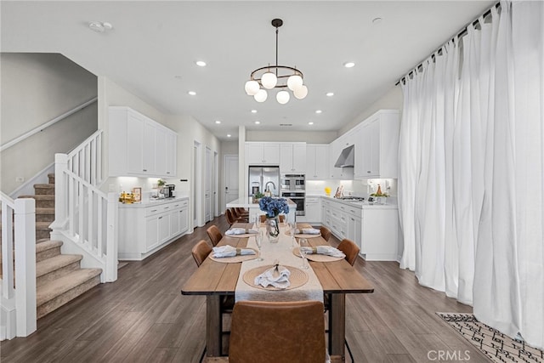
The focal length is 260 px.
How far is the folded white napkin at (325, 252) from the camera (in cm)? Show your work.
Endpoints: (300, 249), (344, 253)
Real size: about 33.4 cm
Apparent size = sqrt((344 - 300)^2 + (253 - 249)^2) = 44 px
Depth = focal length * real size / apparent size = 260 * 33.4 / 44 = 197.4 cm
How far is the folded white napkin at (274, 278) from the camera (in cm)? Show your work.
Endpoints: (255, 277), (290, 277)
Real size: about 19.2 cm
Apparent size = 290 - 255 = 35 px
Depth = focal length * real size / apparent size = 260 * 19.2 / 35 = 142.6 cm
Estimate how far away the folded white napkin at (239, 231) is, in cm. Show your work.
Endpoints: (224, 233), (258, 231)
Real size: about 34.5 cm
Apparent size = sqrt((258 - 224)^2 + (233 - 231)^2) = 34 px
Depth = focal length * real size / apparent size = 260 * 34.5 / 34 = 263.8 cm
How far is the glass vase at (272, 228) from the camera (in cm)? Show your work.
Endpoints: (272, 217), (273, 242)
Real size: about 22.6 cm
Apparent size = sqrt((273 - 272)^2 + (242 - 217)^2) = 25 px
Depth = focal length * real size / apparent size = 260 * 22.6 / 25 = 235.0 cm
